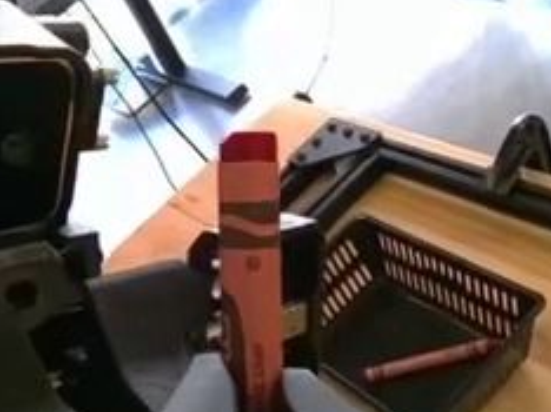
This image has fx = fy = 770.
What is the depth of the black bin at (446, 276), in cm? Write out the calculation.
Actual size: about 11.1 cm
Opposite edges: (376, 408), (447, 252)
Size in the image = sqrt((447 - 376)^2 + (408 - 252)^2) = 171 px
Depth = focal length * actual size / size in the image = 770 * 11.1 / 171 = 50.0 cm
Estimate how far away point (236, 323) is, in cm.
10.5
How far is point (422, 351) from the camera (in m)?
0.508
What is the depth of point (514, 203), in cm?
54.5
